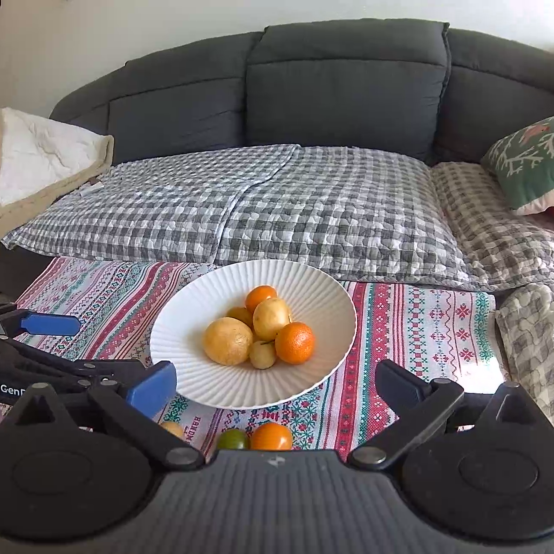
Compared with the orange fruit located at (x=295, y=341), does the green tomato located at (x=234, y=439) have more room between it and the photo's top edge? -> yes
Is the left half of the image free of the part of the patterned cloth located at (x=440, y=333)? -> yes
